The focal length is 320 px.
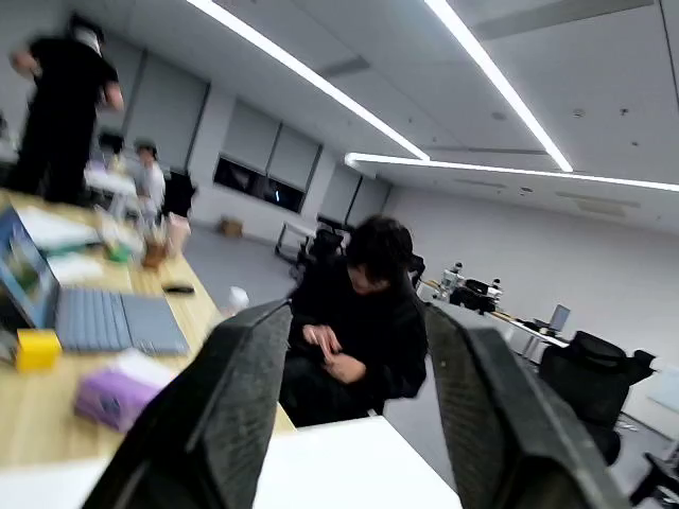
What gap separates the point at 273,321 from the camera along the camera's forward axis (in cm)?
8.5

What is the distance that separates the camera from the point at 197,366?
65 mm

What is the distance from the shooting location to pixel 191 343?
753 mm

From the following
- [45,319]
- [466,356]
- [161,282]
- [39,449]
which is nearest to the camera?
[466,356]

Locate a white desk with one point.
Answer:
[317, 473]

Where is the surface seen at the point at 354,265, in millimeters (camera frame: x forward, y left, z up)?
(1034, -19, 42)

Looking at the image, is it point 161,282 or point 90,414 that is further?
point 161,282

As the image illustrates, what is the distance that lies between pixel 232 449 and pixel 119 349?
2.384ft

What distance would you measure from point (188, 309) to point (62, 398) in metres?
0.435

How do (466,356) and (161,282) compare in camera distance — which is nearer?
(466,356)

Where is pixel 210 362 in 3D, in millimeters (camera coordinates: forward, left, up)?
(65, 28, -17)

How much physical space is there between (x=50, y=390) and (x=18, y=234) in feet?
1.185

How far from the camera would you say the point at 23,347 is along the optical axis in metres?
0.503

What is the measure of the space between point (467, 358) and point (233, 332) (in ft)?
0.168

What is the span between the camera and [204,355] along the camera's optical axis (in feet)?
0.220

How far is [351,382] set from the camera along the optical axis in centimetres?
99.8

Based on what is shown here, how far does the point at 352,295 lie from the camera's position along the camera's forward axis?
1.097 m

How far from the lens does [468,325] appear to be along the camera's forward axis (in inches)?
2.88
